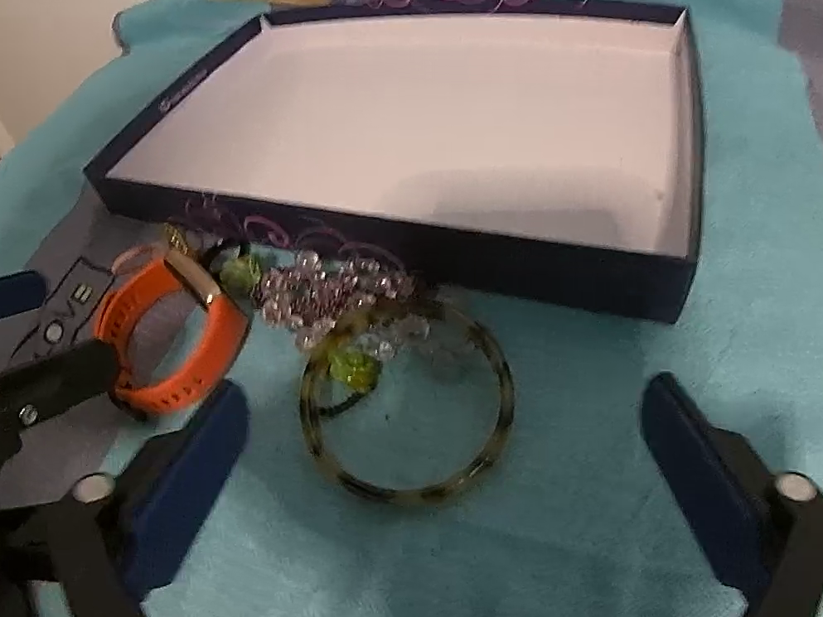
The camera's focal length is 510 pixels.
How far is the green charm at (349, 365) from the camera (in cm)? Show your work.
Physical size ≈ 1.7 cm
Edges: (329, 355), (377, 381)
Apparent size = √((377 - 329)² + (381 - 355)²) = 55 px
Distance = focal length × physical size / apparent size = 510 × 1.7 / 55 = 15.8 cm
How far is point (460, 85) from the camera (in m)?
0.261
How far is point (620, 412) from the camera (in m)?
0.133
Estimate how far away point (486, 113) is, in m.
0.240
